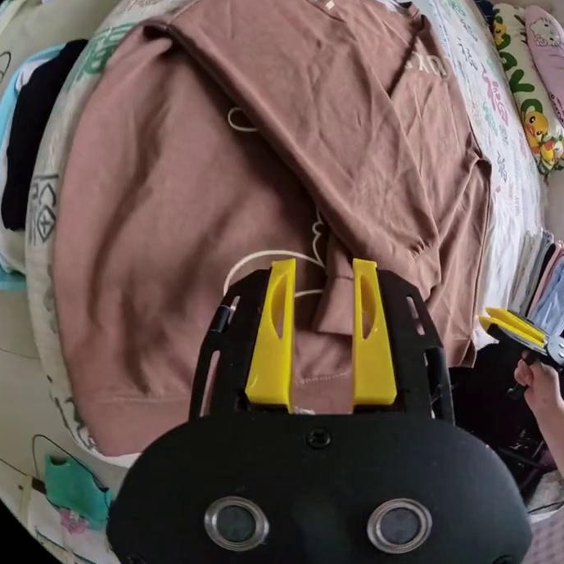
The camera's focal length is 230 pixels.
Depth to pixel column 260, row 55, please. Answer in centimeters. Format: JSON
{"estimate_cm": 14.5}
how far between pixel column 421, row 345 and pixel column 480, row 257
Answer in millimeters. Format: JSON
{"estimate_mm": 378}
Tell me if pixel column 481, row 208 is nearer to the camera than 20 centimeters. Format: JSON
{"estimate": false}
